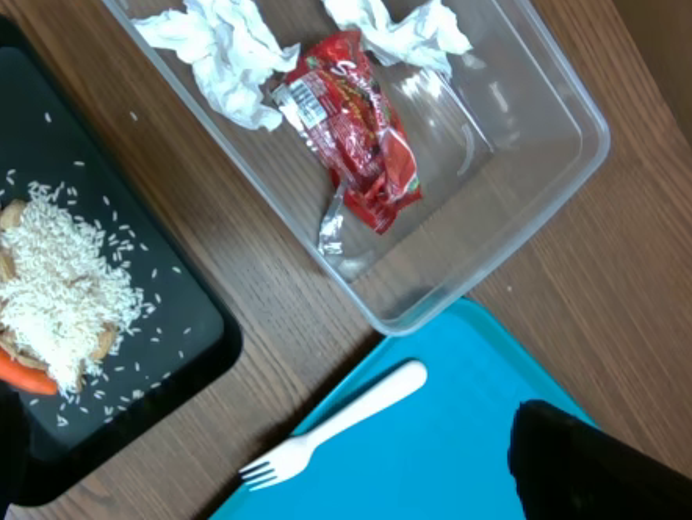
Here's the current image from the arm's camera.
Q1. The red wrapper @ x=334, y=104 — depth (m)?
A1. It's 0.348 metres away.

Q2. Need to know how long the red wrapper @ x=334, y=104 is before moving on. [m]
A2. Roughly 0.123 metres at its longest.

